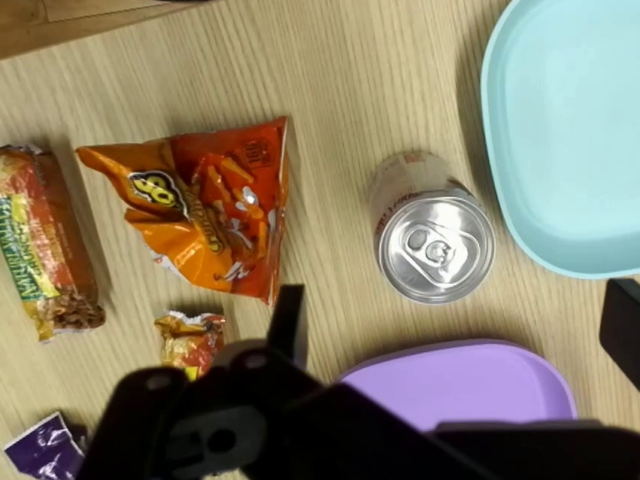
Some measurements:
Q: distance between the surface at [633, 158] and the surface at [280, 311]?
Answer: 11.5 inches
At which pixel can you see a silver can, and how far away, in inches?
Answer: [437, 247], 9.7 inches
